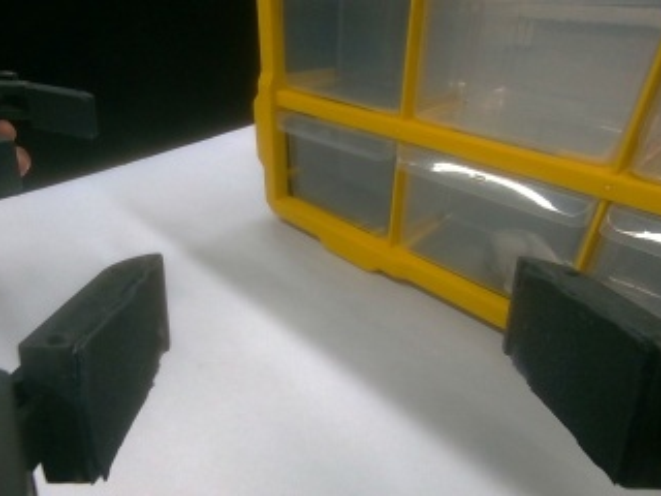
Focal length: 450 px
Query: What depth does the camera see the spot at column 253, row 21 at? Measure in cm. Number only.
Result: 58.8
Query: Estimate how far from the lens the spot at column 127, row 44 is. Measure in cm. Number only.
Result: 48.9
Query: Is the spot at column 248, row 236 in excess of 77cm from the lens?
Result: no
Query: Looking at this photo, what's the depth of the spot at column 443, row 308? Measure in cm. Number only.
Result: 32.2
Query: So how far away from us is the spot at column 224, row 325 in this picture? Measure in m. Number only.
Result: 0.301
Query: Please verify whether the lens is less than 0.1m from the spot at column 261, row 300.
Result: no
